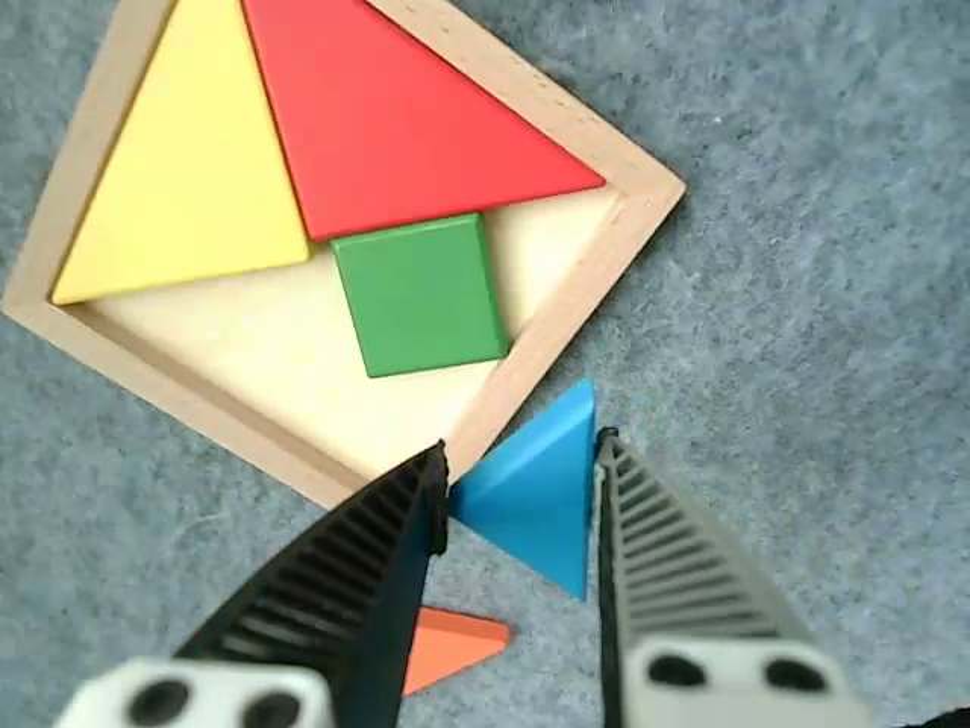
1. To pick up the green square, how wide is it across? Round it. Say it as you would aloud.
Four centimetres.
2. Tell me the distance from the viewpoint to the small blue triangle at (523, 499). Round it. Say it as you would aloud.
Twelve centimetres.
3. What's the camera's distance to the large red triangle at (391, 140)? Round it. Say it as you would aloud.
Fifteen centimetres.
